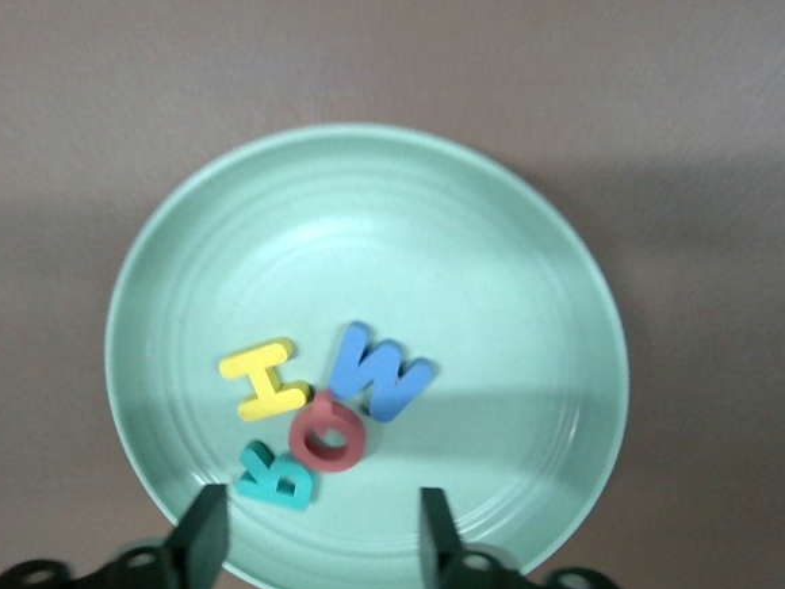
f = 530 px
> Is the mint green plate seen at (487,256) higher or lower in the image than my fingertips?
higher
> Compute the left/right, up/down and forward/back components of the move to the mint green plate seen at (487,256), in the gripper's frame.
right by 6.0 cm, up by 8.6 cm and forward by 4.1 cm
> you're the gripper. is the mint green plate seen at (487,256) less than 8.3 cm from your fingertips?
no
